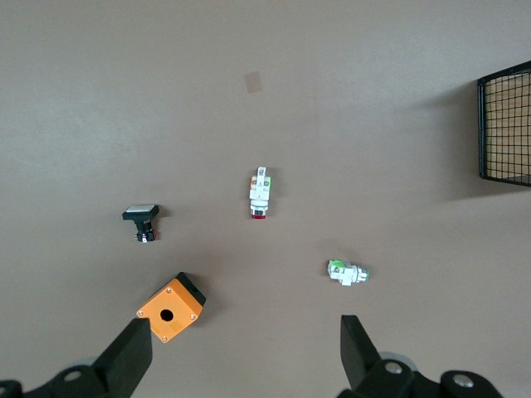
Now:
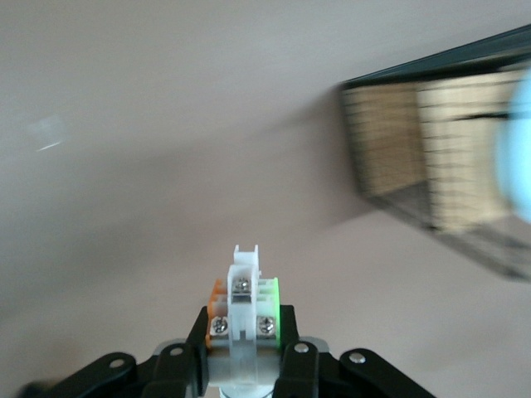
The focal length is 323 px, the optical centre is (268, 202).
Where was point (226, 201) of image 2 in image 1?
[368, 159]
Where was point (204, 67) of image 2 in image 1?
[375, 51]
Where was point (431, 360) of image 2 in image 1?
out of view
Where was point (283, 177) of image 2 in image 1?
[419, 147]
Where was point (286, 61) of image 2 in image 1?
[440, 54]
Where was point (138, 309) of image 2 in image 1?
[276, 236]
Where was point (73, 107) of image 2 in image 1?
[276, 67]
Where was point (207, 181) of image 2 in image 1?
[357, 139]
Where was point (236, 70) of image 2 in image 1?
[399, 56]
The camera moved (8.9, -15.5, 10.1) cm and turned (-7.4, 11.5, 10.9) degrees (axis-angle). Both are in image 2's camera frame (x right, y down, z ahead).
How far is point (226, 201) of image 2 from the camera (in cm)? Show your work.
Same point in image 1: (368, 159)
Lens distortion: small
Corrected for the turn = (368, 159) rotated by (7.4, -11.5, -10.9) degrees = (289, 106)
Disparity in y = 106 - 201 = -95 px
Pixels from centre = 106 - 202 = -96 px
Depth = (focal length * move down - pixels from centre * move ahead) / disparity = (323 * (-15.5) - (-96) * 10.1) / (-95) = (-5006.5 - (-969.6)) / (-95) = -4036.9 / (-95) = 42.5 cm
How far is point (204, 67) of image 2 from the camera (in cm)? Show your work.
Same point in image 1: (375, 51)
Lens distortion: small
Corrected for the turn = (375, 51) rotated by (7.4, -11.5, -10.9) degrees = (277, -9)
Disparity in y = -9 - 67 = -76 px
Pixels from centre = -9 - 202 = -211 px
Depth = (focal length * move down - pixels from centre * move ahead) / disparity = (323 * (-15.5) - (-211) * 10.1) / (-76) = (-5006.5 - (-2131.1)) / (-76) = -2875.4 / (-76) = 37.8 cm
